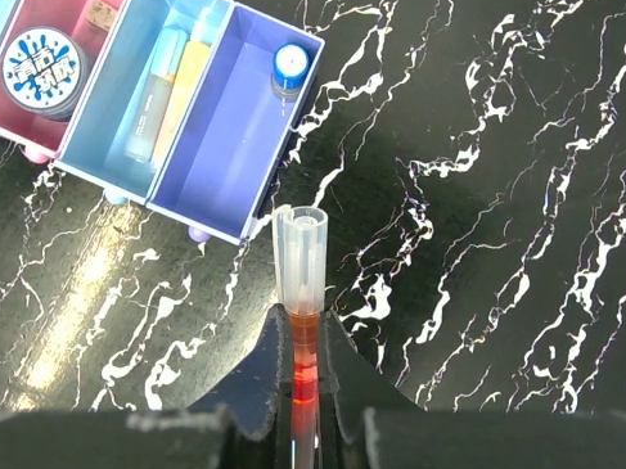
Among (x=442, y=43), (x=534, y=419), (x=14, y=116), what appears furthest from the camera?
(x=442, y=43)

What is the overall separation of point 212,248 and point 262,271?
49 mm

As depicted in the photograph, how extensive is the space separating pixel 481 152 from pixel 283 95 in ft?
0.60

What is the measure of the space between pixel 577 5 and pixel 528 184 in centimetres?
16.7

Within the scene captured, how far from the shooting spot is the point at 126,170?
0.44m

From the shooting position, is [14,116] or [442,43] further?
[442,43]

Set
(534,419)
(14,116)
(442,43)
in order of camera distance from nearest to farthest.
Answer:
(534,419) < (14,116) < (442,43)

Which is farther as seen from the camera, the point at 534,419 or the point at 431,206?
the point at 431,206

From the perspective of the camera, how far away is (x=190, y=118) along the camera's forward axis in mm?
392

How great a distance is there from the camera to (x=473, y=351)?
447 millimetres

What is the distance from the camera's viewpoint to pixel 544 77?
1.490 ft

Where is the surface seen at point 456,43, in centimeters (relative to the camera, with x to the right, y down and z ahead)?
(12.9, -17.1, 45.5)

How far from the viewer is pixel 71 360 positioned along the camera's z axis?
444mm

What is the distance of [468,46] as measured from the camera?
45.4cm

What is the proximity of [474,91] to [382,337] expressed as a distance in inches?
9.23

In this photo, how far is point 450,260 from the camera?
1.473 ft

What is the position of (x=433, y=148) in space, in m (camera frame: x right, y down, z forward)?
(0.108, -0.076, 0.452)

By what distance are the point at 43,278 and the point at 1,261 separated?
4.0 centimetres

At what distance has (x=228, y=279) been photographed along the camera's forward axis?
447 millimetres

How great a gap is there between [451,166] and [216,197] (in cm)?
21.0

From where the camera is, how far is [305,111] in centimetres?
45.2

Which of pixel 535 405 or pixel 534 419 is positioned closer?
pixel 534 419

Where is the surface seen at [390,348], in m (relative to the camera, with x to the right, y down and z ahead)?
(0.069, 0.102, 0.446)
